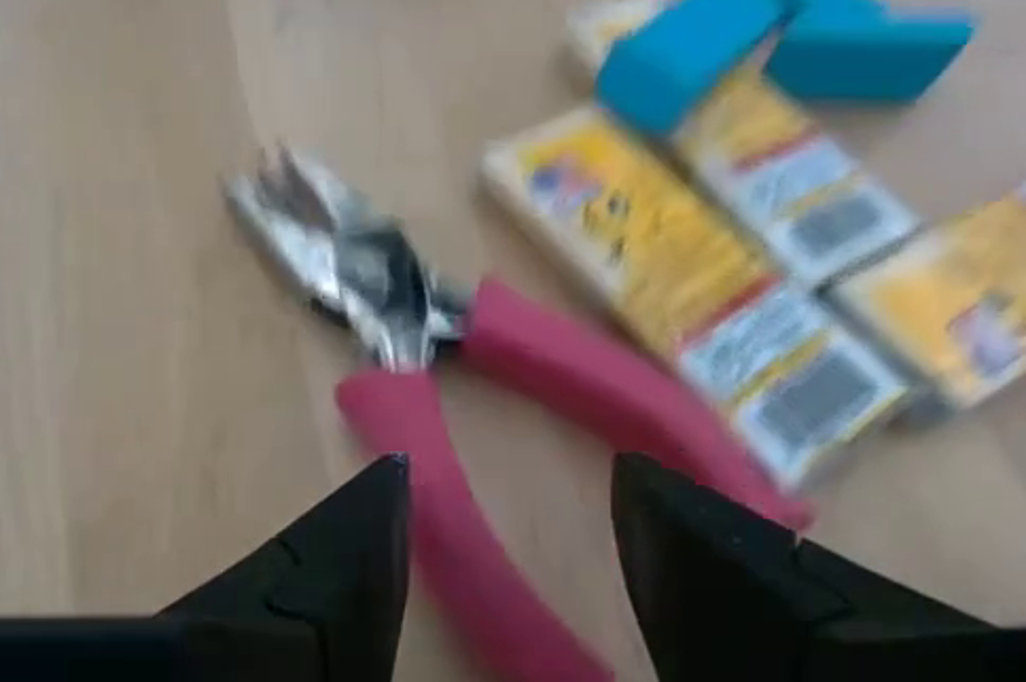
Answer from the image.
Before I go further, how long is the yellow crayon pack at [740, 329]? 94 mm.
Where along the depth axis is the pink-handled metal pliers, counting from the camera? 146 mm.
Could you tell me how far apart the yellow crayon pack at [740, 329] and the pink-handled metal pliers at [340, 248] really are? 84 mm.
